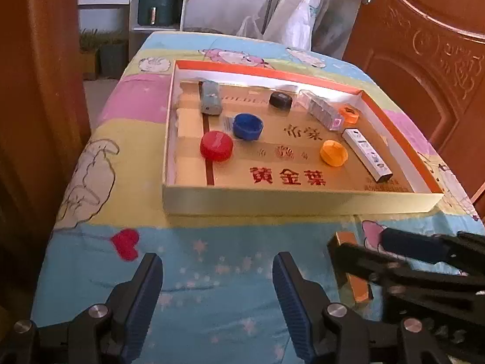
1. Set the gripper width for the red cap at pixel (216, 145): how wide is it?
3.0 centimeters
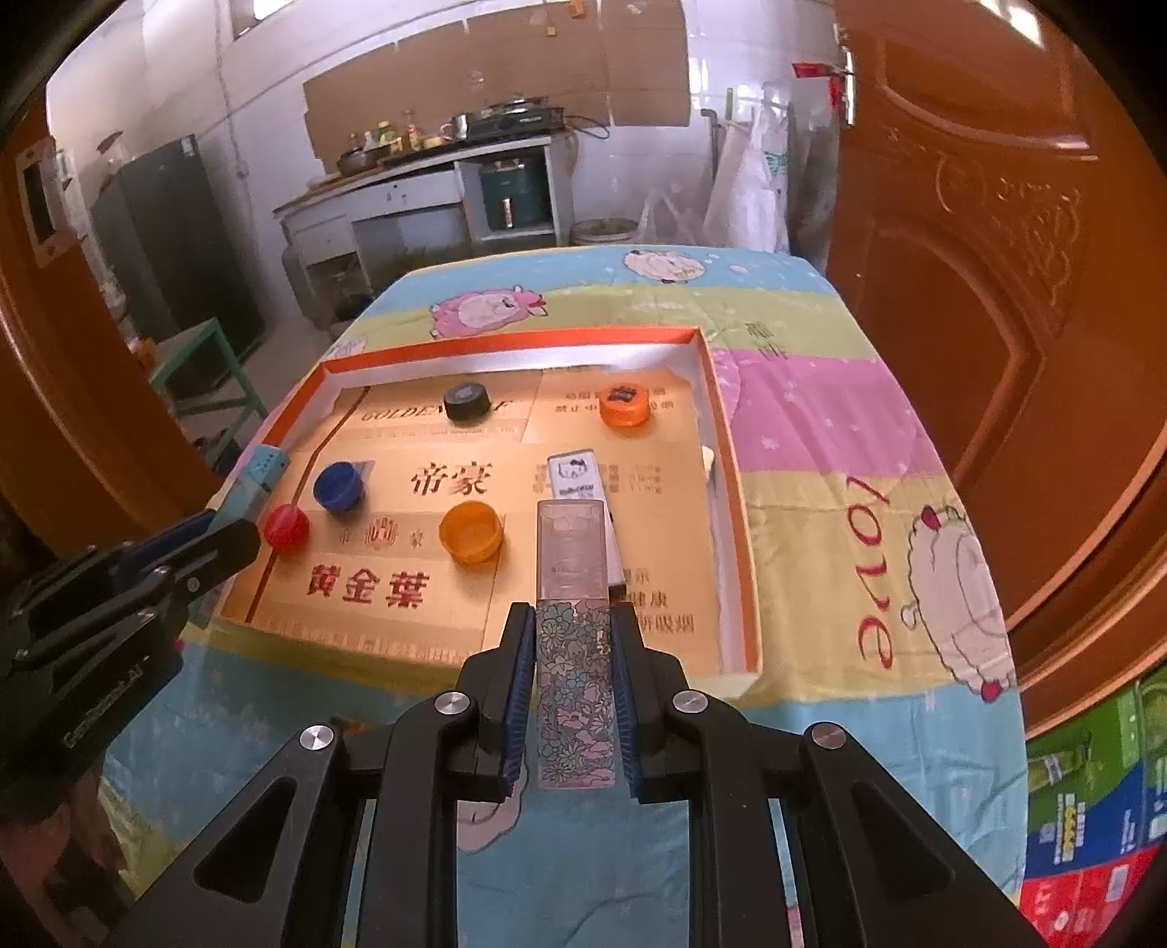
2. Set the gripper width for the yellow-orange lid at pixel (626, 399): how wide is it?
2.9 centimeters
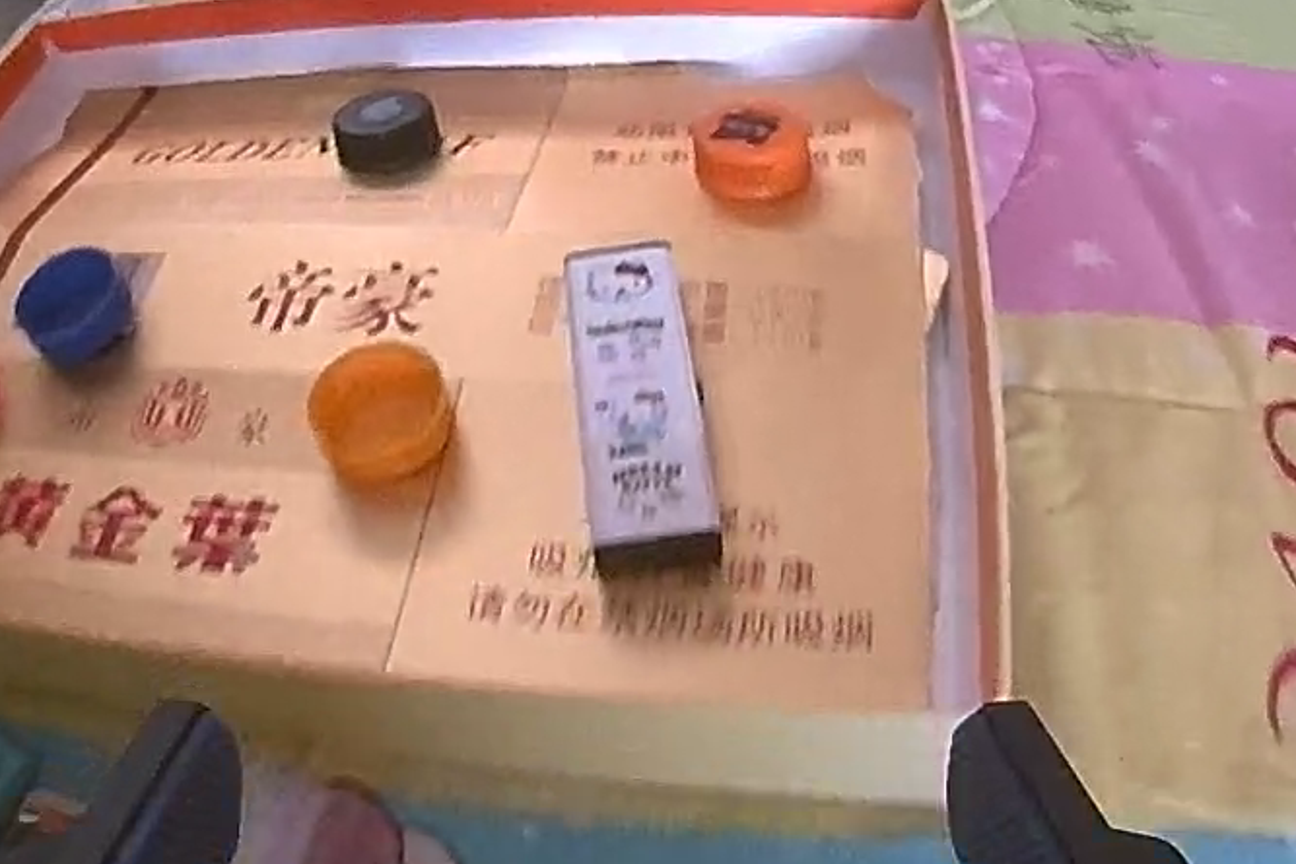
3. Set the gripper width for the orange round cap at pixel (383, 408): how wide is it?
3.0 centimeters
